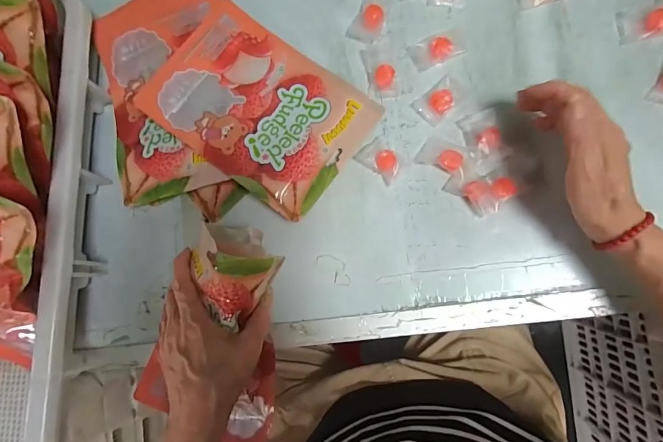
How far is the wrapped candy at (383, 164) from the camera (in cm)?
37.6
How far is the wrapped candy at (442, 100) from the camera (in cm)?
36.8
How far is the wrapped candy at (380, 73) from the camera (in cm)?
37.4
